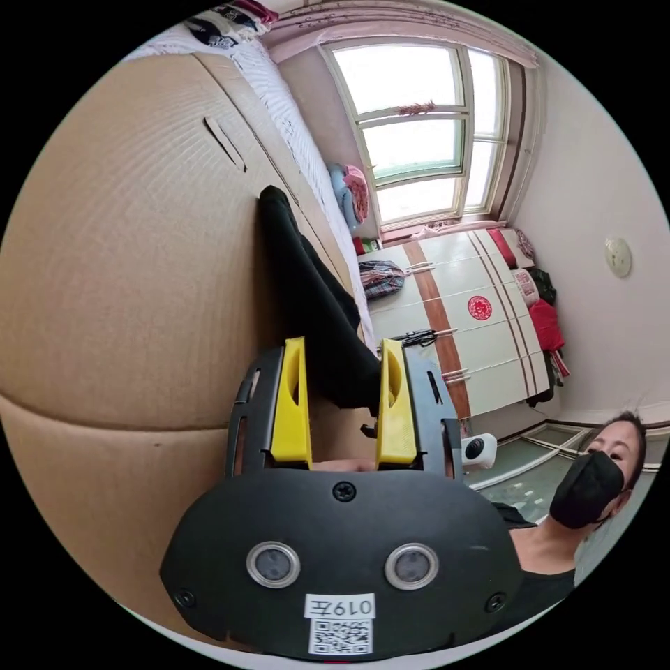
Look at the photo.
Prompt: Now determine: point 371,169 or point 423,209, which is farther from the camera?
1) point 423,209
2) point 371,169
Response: 1

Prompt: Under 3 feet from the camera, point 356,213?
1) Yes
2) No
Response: 2

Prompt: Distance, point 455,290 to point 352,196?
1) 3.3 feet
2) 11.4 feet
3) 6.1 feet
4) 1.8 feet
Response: 3

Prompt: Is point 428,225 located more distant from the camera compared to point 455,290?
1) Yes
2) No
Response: 1

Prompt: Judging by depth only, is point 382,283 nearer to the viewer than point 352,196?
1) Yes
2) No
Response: 2

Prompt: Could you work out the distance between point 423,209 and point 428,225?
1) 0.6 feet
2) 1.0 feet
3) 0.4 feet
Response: 2

